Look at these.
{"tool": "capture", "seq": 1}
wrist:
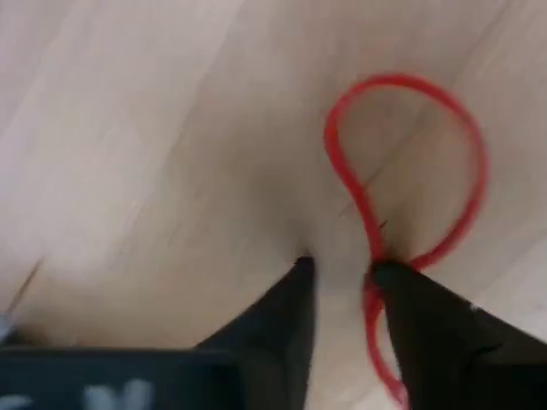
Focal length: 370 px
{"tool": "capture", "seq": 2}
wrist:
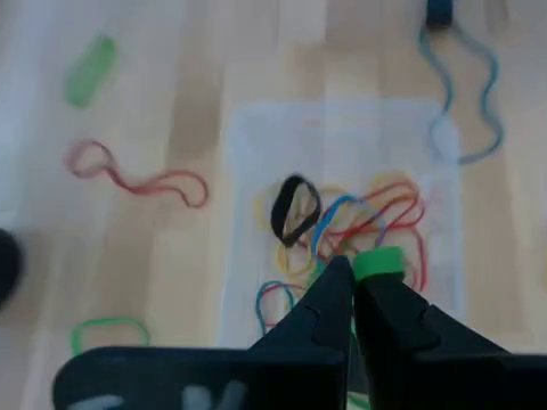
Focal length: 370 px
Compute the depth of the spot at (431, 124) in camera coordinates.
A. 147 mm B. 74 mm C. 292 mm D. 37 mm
C. 292 mm
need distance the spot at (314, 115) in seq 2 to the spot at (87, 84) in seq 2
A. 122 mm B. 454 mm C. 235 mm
C. 235 mm
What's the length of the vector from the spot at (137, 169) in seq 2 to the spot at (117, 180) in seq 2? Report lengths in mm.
20 mm.
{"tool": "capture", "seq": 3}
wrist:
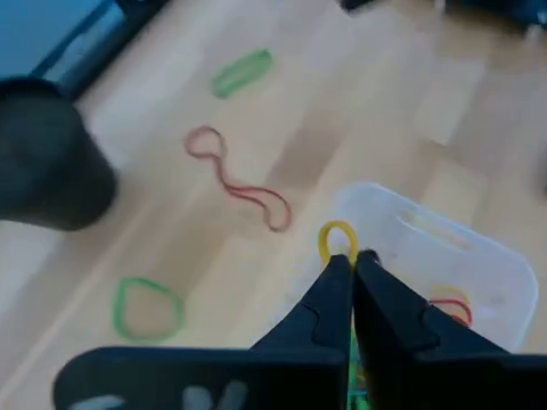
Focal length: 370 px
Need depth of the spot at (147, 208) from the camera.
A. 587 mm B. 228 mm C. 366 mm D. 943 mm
C. 366 mm
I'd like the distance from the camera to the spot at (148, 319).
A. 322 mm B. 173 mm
A. 322 mm
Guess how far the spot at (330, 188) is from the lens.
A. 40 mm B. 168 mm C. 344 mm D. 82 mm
C. 344 mm
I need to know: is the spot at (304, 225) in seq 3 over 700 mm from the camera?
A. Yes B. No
B. No
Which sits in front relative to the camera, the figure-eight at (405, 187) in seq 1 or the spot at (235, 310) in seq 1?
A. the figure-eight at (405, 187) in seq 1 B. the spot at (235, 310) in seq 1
A. the figure-eight at (405, 187) in seq 1
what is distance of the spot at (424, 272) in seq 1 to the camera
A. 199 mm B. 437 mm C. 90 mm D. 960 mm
C. 90 mm
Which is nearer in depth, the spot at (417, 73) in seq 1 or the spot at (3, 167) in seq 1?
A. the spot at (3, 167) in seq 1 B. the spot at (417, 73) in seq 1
B. the spot at (417, 73) in seq 1
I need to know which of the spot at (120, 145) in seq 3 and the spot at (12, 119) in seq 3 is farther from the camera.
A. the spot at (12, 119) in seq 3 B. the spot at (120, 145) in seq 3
B. the spot at (120, 145) in seq 3
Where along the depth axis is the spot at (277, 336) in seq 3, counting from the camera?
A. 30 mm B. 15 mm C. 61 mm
C. 61 mm
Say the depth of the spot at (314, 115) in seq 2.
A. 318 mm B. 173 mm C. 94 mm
A. 318 mm
